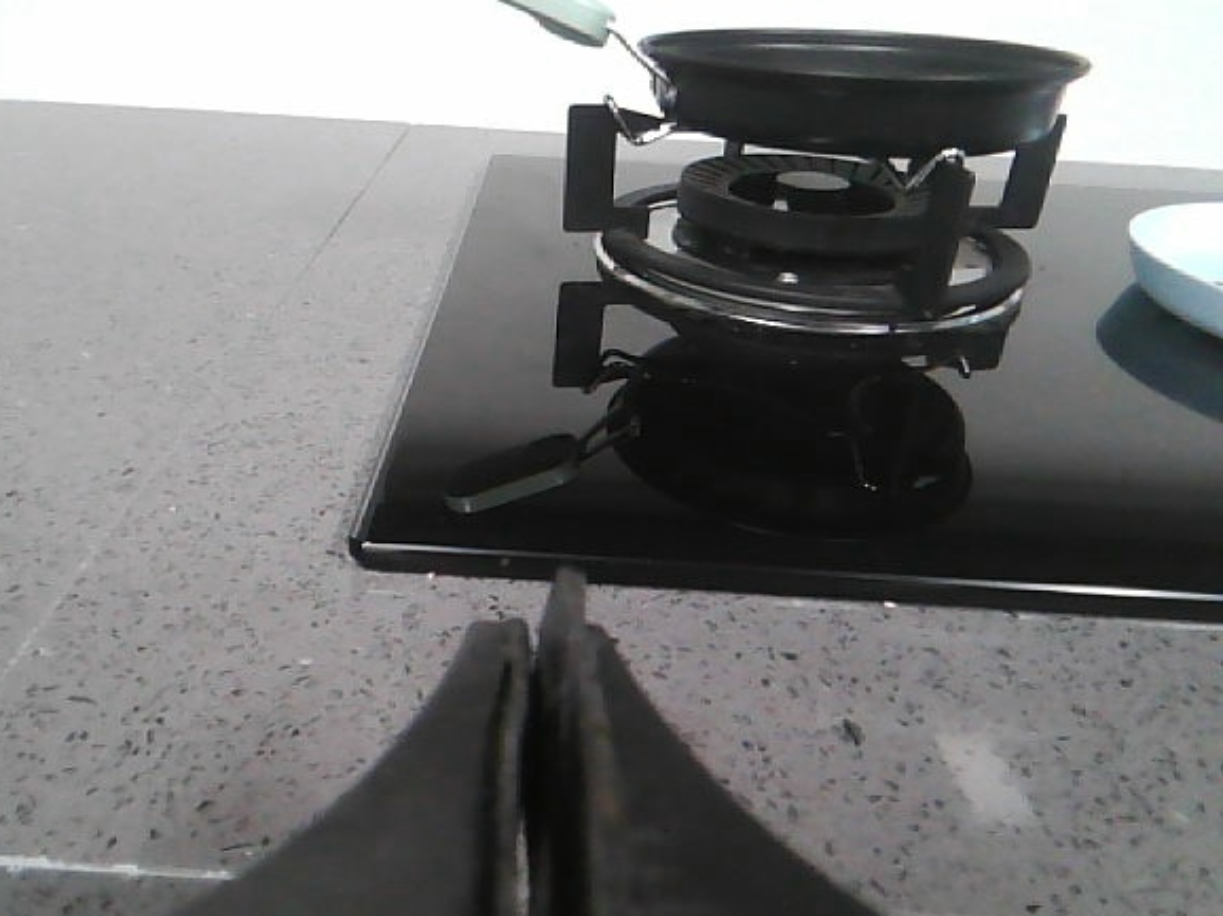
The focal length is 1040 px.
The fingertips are 5.6 cm off the counter.
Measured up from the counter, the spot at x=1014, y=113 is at 7.9 cm.
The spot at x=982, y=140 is 7.1 cm above the counter.
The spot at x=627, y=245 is 1.6 cm above the counter.
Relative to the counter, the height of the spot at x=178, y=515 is 0.0 cm.
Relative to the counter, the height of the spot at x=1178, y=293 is 1.8 cm.
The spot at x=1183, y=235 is 1.7 cm above the counter.
